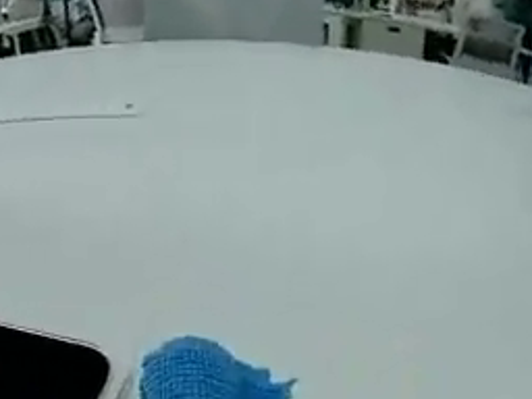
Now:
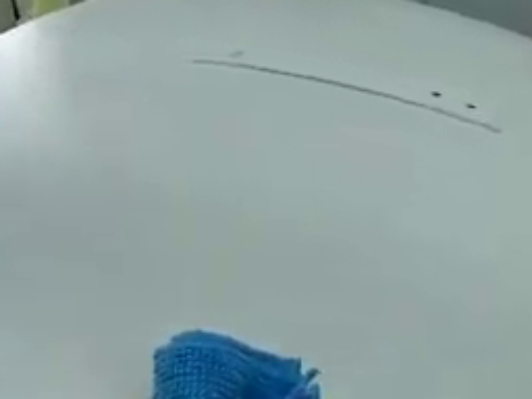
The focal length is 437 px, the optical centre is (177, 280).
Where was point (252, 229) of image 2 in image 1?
out of view
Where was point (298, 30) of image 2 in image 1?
[43, 88]
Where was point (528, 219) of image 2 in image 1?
[111, 161]
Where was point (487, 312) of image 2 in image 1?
[21, 215]
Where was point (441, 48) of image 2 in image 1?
[161, 72]
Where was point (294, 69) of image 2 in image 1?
[10, 118]
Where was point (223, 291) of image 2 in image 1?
out of view
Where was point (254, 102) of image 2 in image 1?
out of view
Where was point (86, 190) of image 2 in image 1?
out of view
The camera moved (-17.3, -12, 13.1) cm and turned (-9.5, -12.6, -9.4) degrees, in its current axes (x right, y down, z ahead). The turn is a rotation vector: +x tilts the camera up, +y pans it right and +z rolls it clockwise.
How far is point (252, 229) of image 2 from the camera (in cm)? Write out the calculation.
Same point in image 1: out of view, so can't triangulate
Estimated depth ≈ 21.4 cm
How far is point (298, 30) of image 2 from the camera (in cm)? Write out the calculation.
Same point in image 1: (43, 88)
Lens distortion: too large to triangulate
Estimated depth ≈ 47.2 cm
